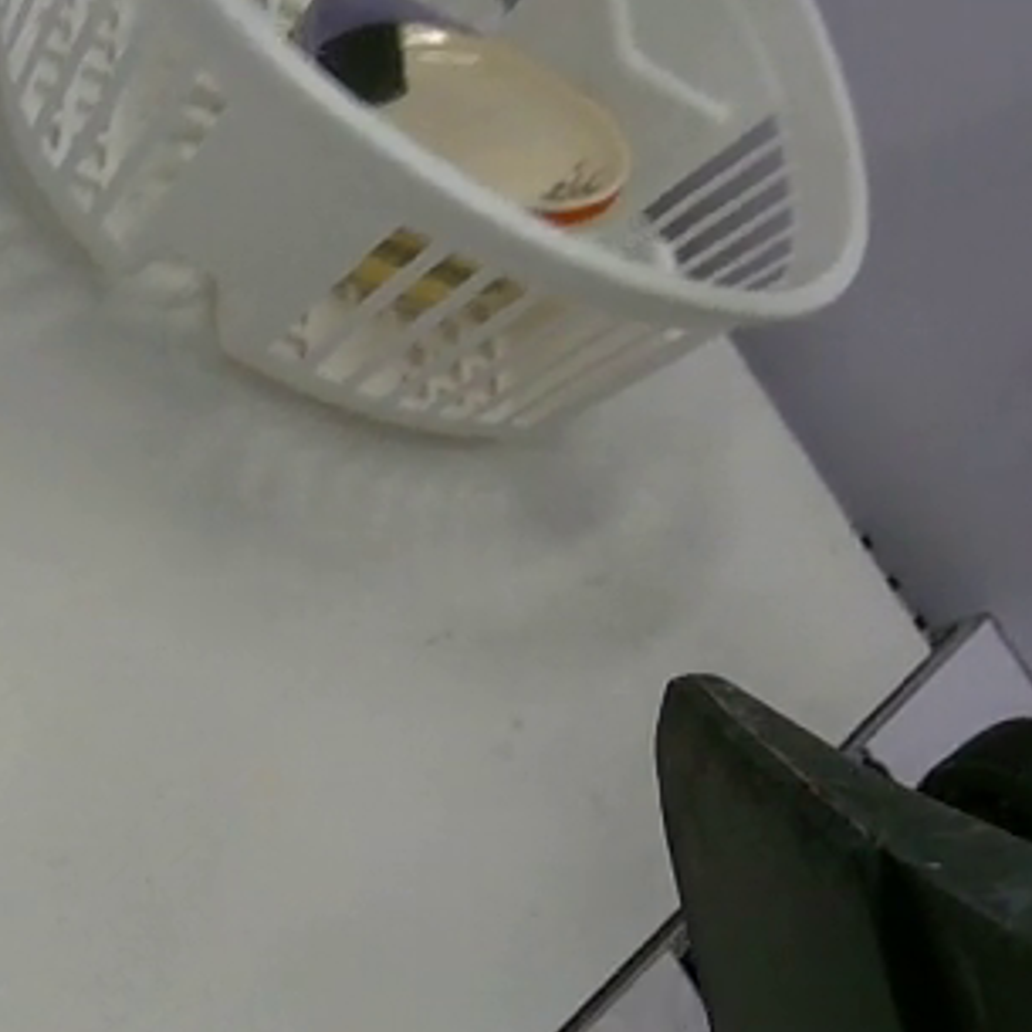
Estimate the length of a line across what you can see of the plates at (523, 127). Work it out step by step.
Actual size ≈ 12.2 cm
Edge pixels: (405, 62), (624, 184)
Size in pixels = sqrt((624 - 405)^2 + (184 - 62)^2) = 251 px
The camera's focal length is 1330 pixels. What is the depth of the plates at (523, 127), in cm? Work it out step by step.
Distance from the camera = focal length * actual size / size in pixels = 1330 * 12.2 / 251 = 64.6 cm
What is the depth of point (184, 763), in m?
0.48
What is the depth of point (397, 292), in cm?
50.4
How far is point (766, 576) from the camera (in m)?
0.73
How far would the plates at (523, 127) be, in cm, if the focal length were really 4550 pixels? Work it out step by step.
Distance from the camera = focal length * actual size / size in pixels = 4550 * 12.2 / 251 = 221.2 cm
